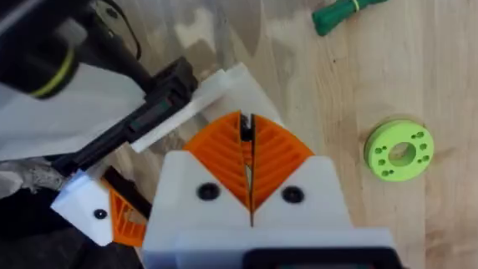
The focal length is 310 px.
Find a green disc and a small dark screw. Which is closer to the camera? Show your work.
Green disc: at (399, 144), depth: about 42.5 cm
Small dark screw: at (291, 194), depth: about 14.1 cm
Compare the depths: 14.1 < 42.5
Answer: small dark screw
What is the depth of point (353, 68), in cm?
38.4
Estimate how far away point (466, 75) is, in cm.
39.5
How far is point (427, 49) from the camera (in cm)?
38.0
